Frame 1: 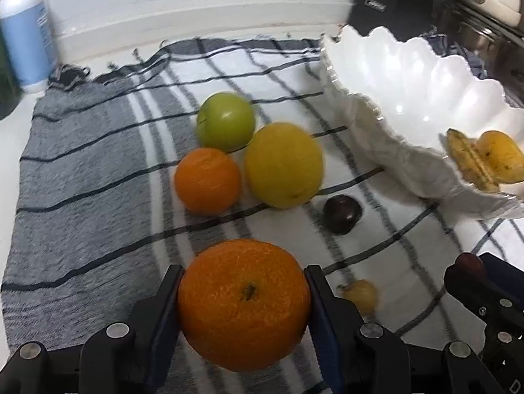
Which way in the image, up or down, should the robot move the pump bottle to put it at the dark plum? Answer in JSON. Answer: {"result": "down"}
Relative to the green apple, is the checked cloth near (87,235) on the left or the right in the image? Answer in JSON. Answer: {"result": "left"}
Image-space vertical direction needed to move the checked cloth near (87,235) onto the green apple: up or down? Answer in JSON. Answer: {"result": "up"}
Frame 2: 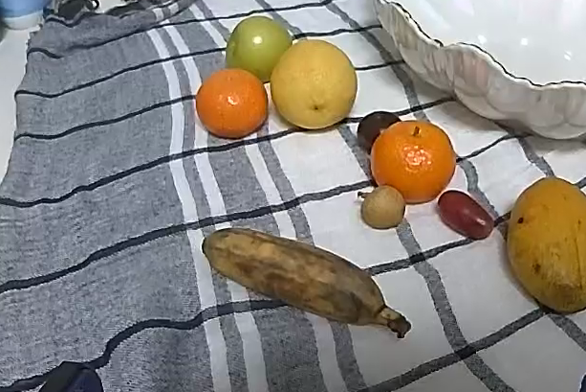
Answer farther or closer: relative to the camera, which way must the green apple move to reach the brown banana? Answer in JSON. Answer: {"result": "closer"}
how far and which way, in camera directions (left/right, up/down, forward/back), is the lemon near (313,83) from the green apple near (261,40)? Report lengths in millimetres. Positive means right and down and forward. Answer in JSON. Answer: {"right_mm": 38, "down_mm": 39, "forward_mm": -42}
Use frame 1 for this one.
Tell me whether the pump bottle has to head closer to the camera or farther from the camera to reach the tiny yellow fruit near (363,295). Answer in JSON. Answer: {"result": "closer"}
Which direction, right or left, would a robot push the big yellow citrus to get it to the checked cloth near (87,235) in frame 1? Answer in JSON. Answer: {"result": "left"}
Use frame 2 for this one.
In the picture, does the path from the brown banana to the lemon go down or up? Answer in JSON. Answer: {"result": "up"}
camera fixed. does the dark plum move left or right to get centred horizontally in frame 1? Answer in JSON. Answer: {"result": "left"}
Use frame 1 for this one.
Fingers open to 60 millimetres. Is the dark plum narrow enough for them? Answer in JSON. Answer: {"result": true}
